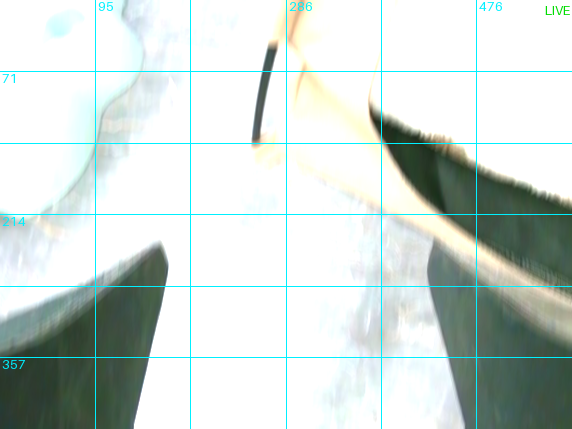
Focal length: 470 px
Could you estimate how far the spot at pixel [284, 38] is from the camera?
23.8 cm.
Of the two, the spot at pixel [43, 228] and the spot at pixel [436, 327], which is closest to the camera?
The spot at pixel [436, 327].
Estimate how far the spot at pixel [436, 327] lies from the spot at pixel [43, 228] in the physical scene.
30.2 cm.
